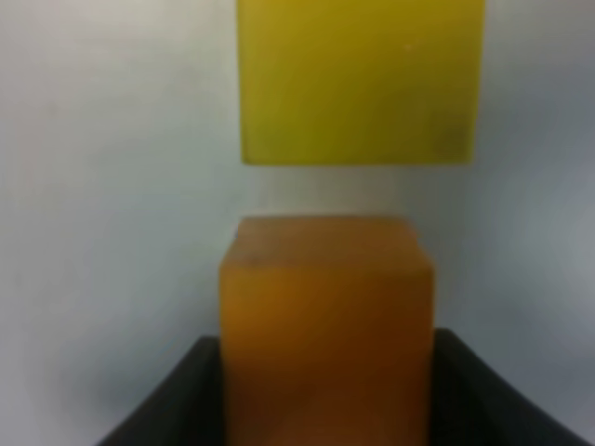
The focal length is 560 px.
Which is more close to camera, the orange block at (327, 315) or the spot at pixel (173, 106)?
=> The orange block at (327, 315), I think.
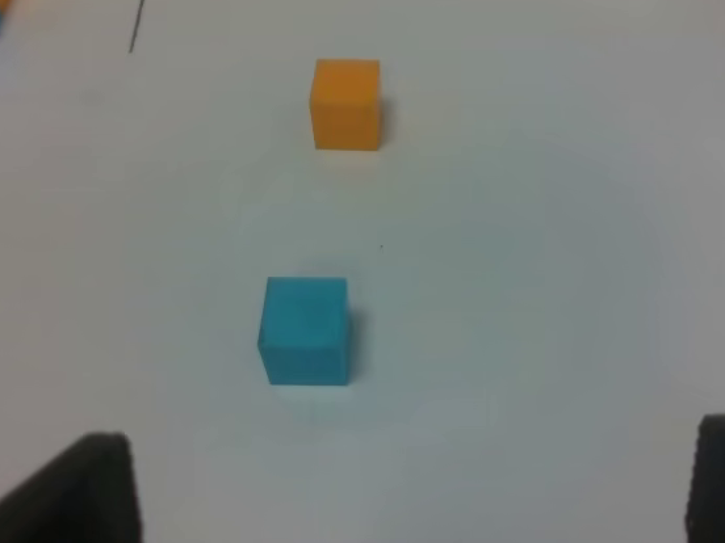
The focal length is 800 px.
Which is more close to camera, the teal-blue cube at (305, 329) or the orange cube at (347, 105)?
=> The teal-blue cube, I think.
